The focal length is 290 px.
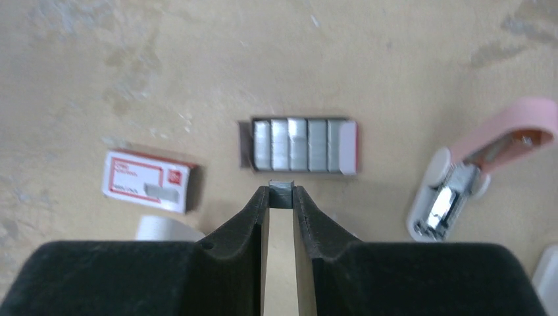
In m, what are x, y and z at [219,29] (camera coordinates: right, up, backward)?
(-0.048, 0.098, -0.209)

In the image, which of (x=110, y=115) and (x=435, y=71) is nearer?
(x=435, y=71)

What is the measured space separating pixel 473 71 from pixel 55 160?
33.1 centimetres

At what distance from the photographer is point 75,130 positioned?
237mm

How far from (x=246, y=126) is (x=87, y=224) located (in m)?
0.169

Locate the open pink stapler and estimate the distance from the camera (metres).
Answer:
[460,180], 0.175 metres

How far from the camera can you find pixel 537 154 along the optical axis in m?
0.185

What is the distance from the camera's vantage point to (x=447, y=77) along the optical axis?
189 millimetres

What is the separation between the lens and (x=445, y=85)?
189mm

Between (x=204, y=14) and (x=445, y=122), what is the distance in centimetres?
18.8

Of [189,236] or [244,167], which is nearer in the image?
[189,236]

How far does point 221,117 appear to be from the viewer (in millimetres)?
216

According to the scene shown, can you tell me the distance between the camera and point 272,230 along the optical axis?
0.719 ft

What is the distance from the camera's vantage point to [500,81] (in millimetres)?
184

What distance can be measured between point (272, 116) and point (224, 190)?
0.225ft

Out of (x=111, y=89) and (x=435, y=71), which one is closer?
(x=435, y=71)

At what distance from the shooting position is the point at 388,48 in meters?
0.192

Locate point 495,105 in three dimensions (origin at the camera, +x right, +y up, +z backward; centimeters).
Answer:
(13.9, 3.8, -18.6)
